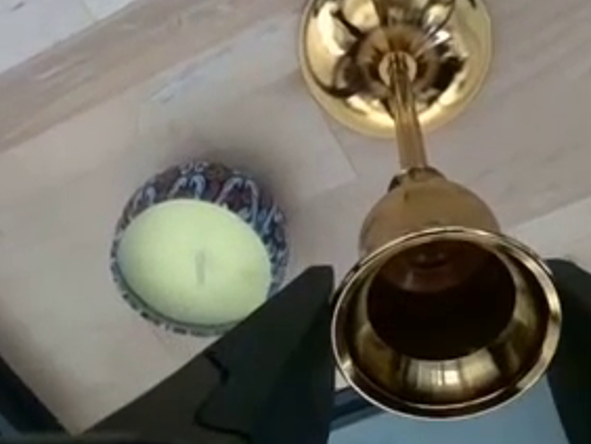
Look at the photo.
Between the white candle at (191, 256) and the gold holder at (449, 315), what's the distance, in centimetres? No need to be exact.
16 centimetres

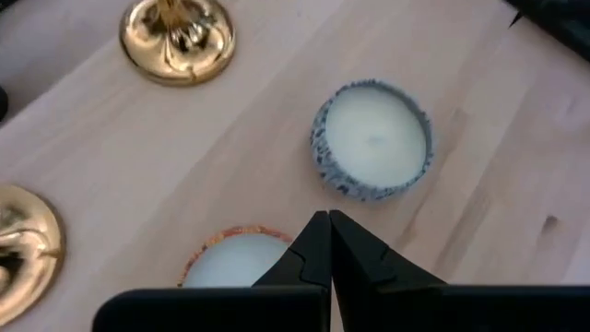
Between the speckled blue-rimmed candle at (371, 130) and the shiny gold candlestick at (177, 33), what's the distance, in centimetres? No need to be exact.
12 centimetres

